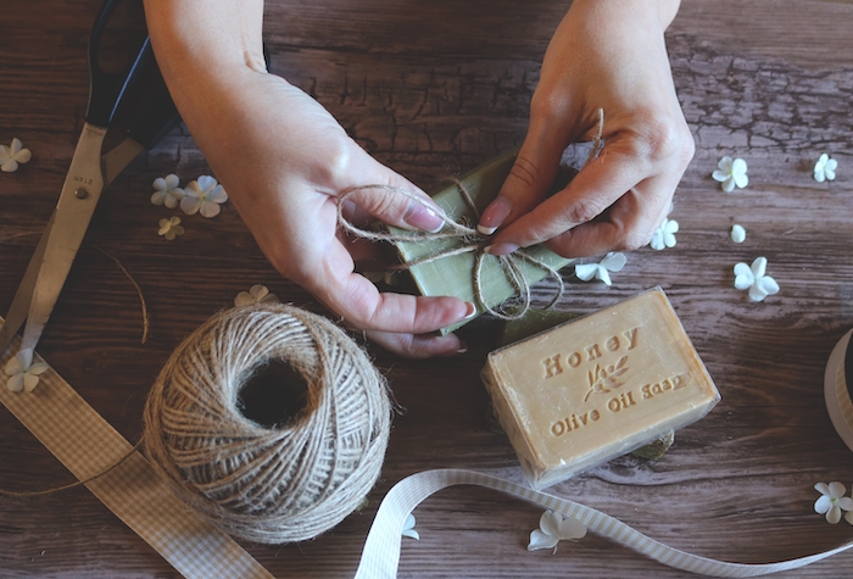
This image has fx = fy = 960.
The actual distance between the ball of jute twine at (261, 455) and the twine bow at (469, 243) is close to 12 centimeters.
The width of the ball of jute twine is 9 centimeters.
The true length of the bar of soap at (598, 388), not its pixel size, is 8 centimeters.
